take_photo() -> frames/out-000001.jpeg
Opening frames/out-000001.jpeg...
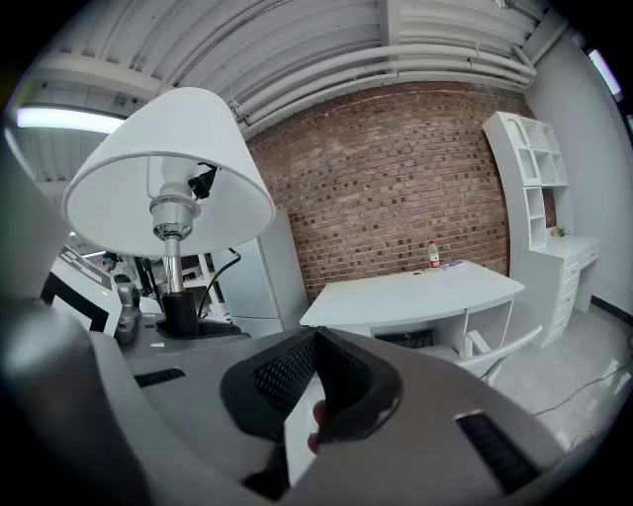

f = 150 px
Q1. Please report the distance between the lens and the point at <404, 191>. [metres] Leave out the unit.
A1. 1.091

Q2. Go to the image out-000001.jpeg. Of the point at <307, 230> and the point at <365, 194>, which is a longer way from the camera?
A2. point at <307, 230>

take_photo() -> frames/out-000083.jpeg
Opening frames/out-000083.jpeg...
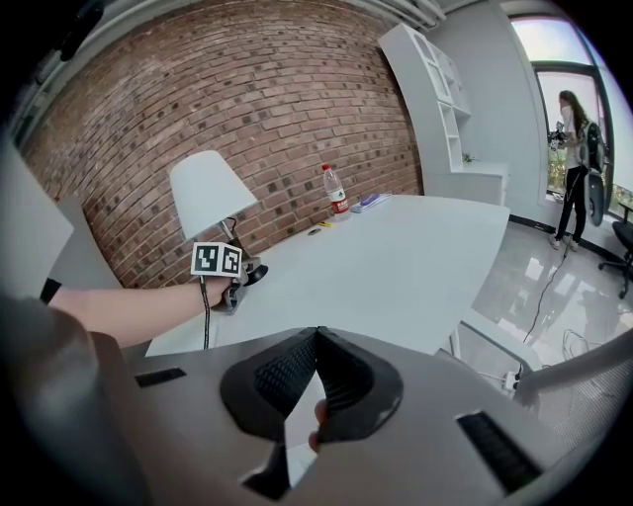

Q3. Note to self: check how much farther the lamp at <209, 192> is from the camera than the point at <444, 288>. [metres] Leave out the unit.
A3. 0.066

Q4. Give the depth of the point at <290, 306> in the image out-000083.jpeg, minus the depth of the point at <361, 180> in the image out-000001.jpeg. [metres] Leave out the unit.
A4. -0.895

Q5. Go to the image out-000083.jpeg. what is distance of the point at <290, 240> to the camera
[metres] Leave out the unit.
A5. 0.602

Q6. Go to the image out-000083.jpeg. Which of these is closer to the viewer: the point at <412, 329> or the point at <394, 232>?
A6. point at <412, 329>

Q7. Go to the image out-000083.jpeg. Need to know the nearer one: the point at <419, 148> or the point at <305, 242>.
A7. point at <305, 242>

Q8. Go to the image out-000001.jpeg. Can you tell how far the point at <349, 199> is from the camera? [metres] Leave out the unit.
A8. 1.244

